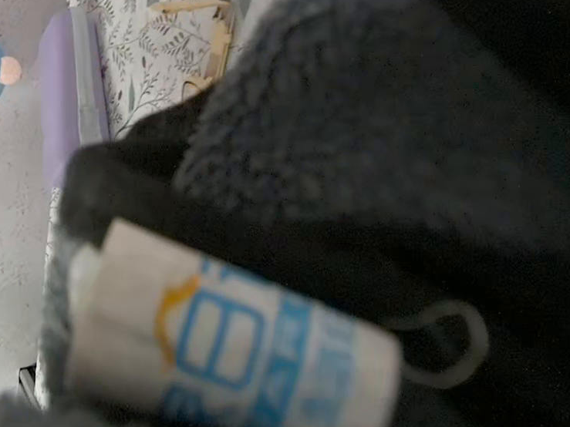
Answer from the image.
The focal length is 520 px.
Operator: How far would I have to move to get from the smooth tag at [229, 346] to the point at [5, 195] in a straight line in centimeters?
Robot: 66.9 cm
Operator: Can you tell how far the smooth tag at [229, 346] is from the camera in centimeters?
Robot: 6.1 cm
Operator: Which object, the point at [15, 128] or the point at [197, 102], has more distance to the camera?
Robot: the point at [15, 128]
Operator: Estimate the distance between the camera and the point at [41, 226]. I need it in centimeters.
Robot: 66.6 cm
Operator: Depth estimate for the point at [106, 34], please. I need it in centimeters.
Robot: 47.0 cm
